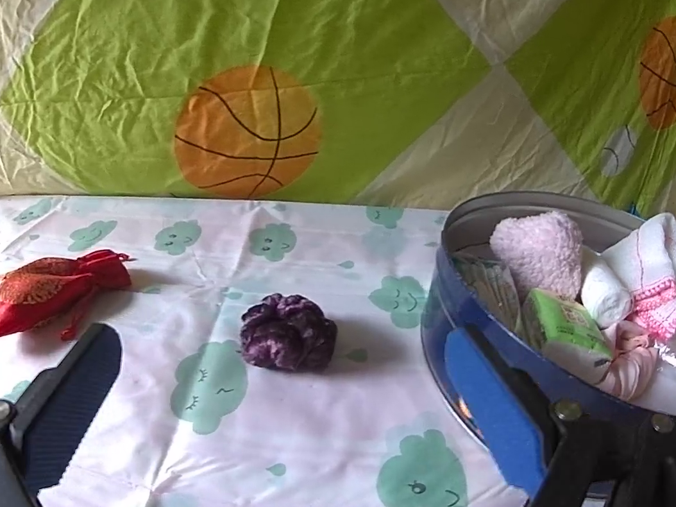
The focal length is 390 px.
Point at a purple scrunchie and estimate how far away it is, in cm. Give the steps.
Position in the image: (284, 334)
Endpoints: (241, 328), (335, 336)
Size in the image = sqrt((335 - 241)^2 + (336 - 328)^2) = 94 px
Real size: about 5.4 cm
Depth = focal length * real size / size in the image = 390 * 5.4 / 94 = 22.4 cm
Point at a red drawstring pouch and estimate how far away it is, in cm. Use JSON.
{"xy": [27, 296], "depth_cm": 22.8}
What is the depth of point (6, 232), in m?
0.37
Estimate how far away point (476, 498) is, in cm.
13.2
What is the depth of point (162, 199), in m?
0.43
